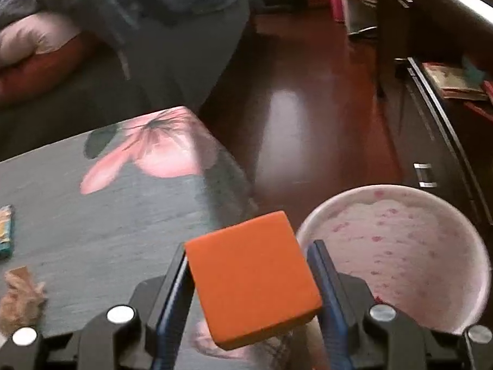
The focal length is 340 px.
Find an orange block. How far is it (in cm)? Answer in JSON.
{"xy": [256, 286], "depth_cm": 9.3}
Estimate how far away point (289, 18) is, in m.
2.450
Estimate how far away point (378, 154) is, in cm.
114.7
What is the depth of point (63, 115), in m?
0.593
